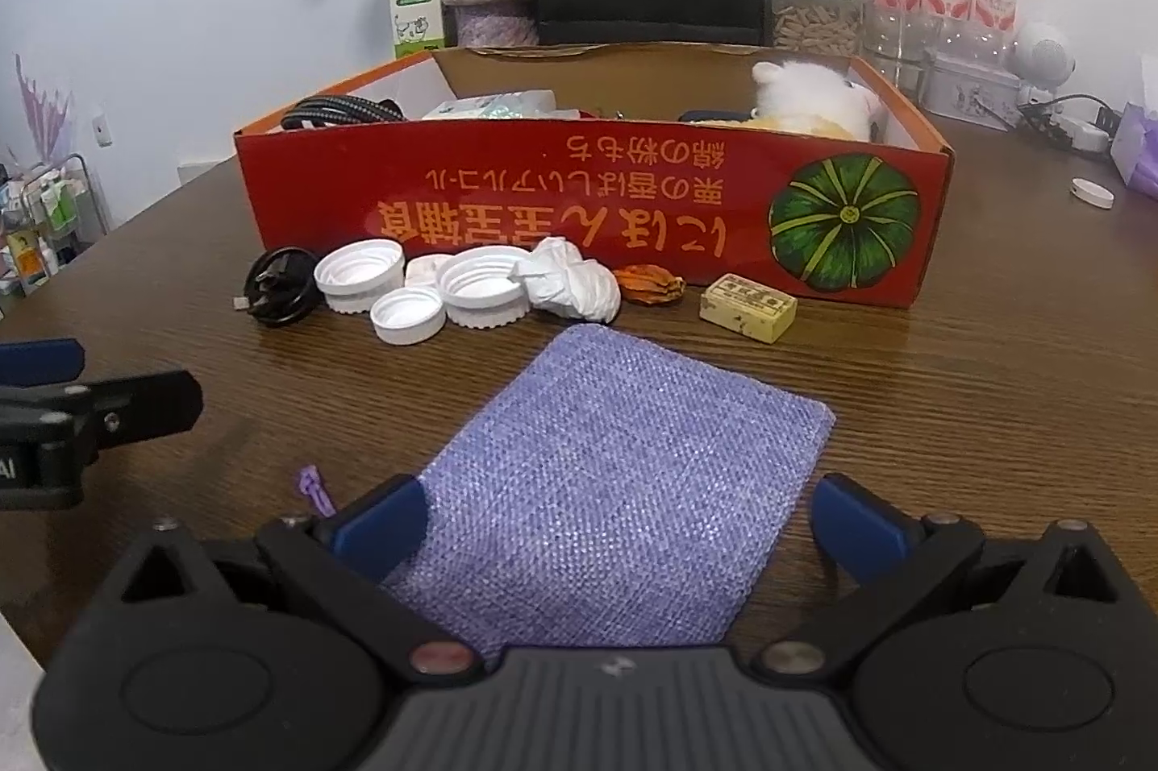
Q: Measure longest side of the white tissue at (563, 283). Measure in meters.
A: 0.04
Q: How far is the white plush toy at (801, 98) from the purple woven cloth at (617, 502)? Measure in meters.
A: 0.20
Q: which is nearer, the white plush toy or the white tissue at (563, 283)
A: white tissue
Q: the depth at the purple woven cloth? Measure in meters.
A: 0.16
